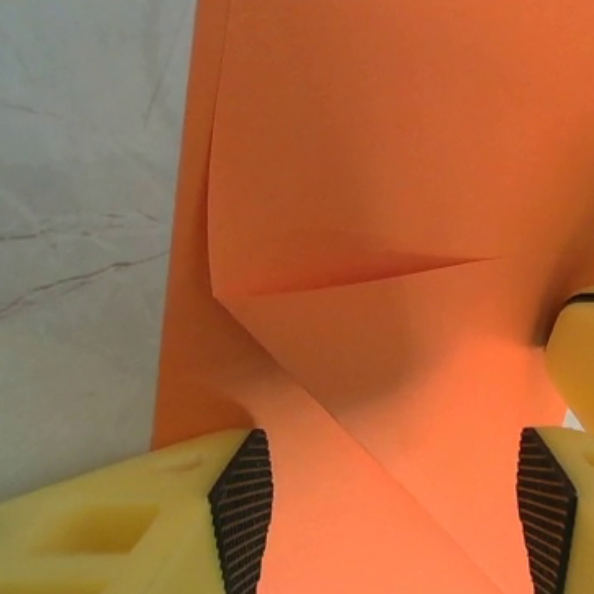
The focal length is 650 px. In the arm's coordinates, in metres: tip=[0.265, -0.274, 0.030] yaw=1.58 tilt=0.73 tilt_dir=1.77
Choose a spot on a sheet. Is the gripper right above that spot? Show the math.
Sheet: pixel (445, 67)
Where the gripper would land: (337, 418)
Gap right in the picture ≈ 0.020 m
Gap up in the picture ≈ 0.053 m
Picture right, in the arm's axes = (cos(yaw), sin(yaw)) = (cos(1.58), sin(1.58)) = (-0.009, 1.000)
Picture up, in the arm's axes = (-sin(yaw), cos(yaw)) = (-1.000, -0.009)
Move = gap right * picture right + gap up * picture up = 0.020 * (-0.009, 1.000) + 0.053 * (-1.000, -0.009) = (-0.053, 0.020) m
Target = tip + move = (0.265, -0.274) + (-0.053, 0.020) = (0.212, -0.254) m
Length of the move = sqrt((-0.053)^2 + 0.020^2) = 0.057 m
Lined up (within 0.02 m)? 0.057 >= 0.02, so no
